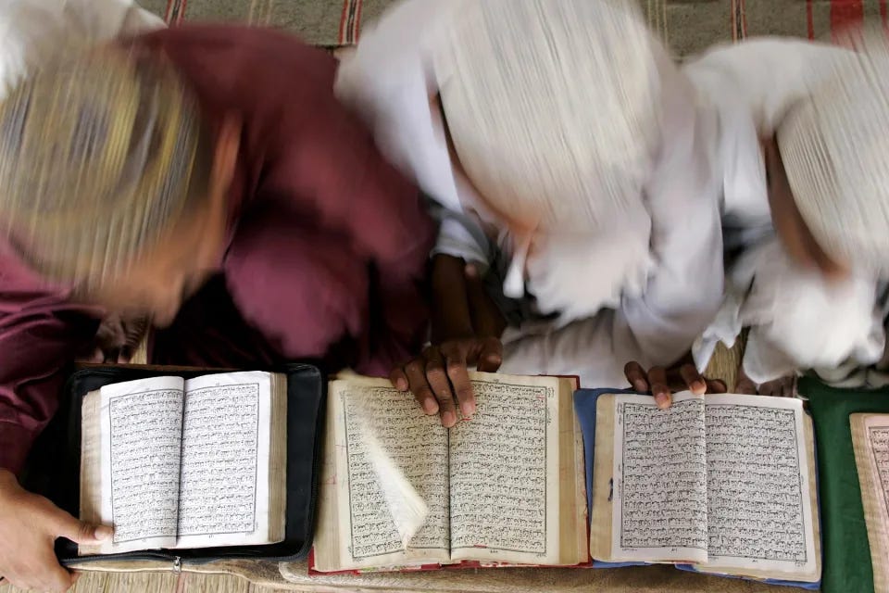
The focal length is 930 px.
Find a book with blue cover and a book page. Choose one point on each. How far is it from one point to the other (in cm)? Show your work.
Book with blue cover: at (703, 485), depth ≈ 115.2 cm
Book page: at (507, 472), depth ≈ 117.1 cm
Difference in the image plane ≈ 24.1 cm
Depth difference = 117.1 - 115.2 = 1.9 cm
Total distance = √(difference in the image plane² + depth difference²) = √(24.1² + 1.9²) = 24.2 cm
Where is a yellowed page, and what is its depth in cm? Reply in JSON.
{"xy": [365, 488], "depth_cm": 115.6}
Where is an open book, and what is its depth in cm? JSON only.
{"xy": [454, 477], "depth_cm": 116.9}
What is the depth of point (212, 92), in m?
0.933
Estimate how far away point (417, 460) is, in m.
1.167
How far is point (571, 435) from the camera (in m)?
1.200
